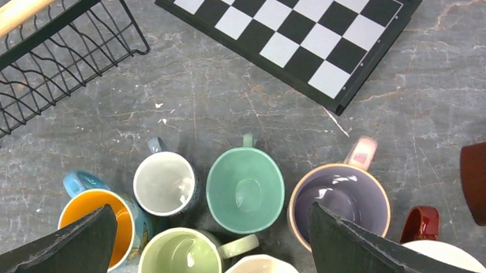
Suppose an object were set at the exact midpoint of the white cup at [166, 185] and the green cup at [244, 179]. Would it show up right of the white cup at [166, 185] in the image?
yes
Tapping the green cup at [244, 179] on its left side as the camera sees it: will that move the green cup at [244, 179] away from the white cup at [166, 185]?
yes
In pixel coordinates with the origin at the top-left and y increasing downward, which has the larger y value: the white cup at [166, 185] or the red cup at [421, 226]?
the red cup
